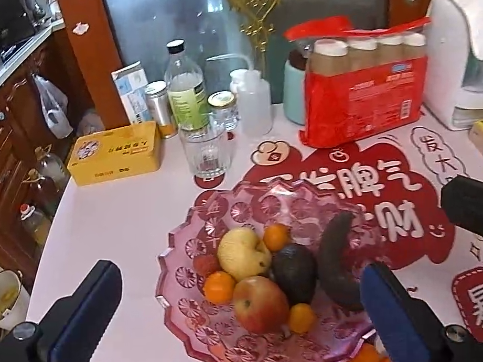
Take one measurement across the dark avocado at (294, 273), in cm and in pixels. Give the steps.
Physical size ~ 5.5 cm
Opposite edges: (271, 275), (317, 272)
Size in pixels = sqrt((317 - 271)**2 + (275 - 272)**2) = 46 px
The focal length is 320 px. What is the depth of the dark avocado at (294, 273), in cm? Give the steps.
Distance from the camera = focal length * physical size / size in pixels = 320 * 5.5 / 46 = 38.3 cm
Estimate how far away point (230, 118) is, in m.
0.642
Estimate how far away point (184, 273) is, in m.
0.389
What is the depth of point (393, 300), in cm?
8.5
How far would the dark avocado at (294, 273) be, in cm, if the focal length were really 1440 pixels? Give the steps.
Distance from the camera = focal length * physical size / size in pixels = 1440 * 5.5 / 46 = 172.2 cm
